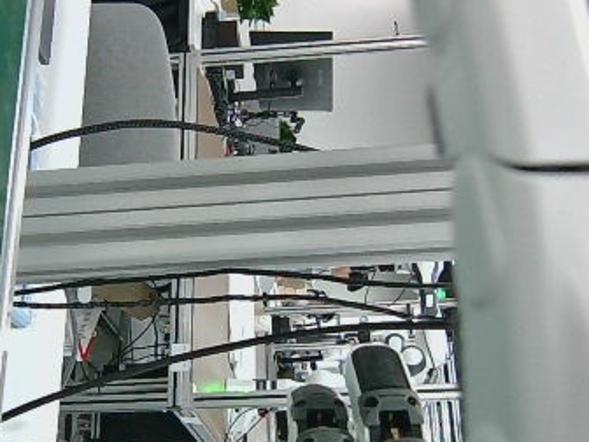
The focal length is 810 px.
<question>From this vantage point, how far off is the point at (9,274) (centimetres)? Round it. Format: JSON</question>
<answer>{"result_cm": 30}</answer>
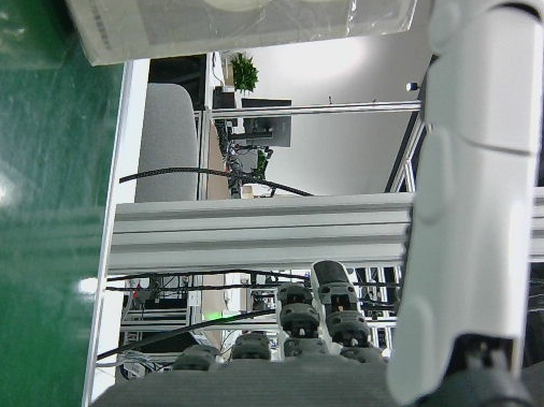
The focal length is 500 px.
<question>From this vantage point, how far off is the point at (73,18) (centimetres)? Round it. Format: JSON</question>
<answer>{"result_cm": 24}</answer>
